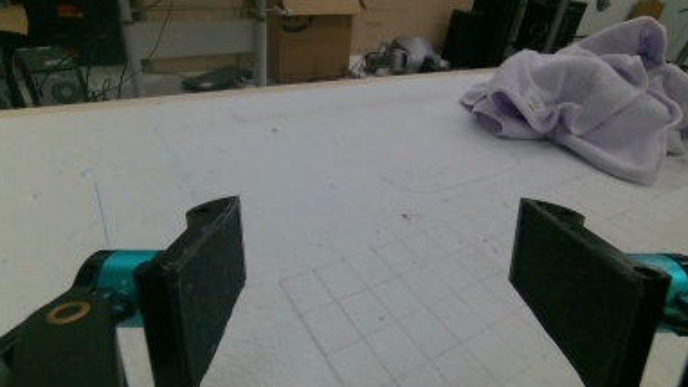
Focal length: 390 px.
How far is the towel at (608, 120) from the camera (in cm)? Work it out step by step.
Actual size ≈ 14.7 cm
Edge pixels: (554, 54), (654, 176)
Size in the image = √((654 − 554)² + (176 − 54)²) = 158 px
Distance from the camera = focal length × actual size ÷ size in the image = 390 × 14.7 ÷ 158 = 36.3 cm
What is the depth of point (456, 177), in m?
0.31
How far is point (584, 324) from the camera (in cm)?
7.5
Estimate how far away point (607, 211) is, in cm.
29.1
